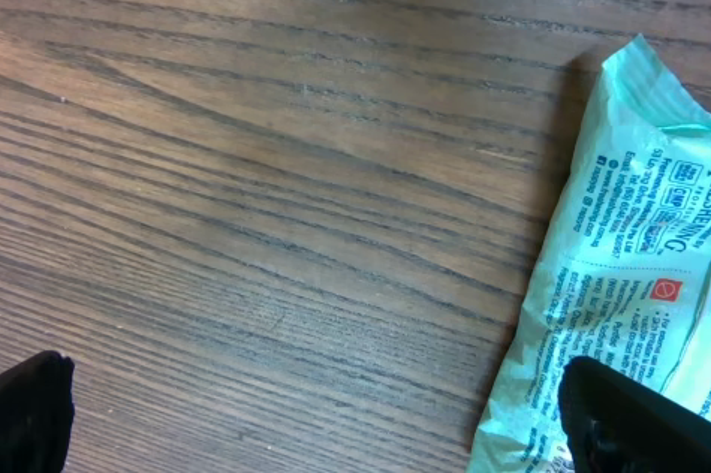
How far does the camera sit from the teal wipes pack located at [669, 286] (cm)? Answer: 10.0
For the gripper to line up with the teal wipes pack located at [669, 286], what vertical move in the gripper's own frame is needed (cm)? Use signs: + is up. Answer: 1.3
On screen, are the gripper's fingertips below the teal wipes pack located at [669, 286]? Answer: yes
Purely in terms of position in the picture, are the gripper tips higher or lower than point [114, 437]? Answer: higher
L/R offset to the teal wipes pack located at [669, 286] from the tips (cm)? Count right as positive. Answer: 7.1
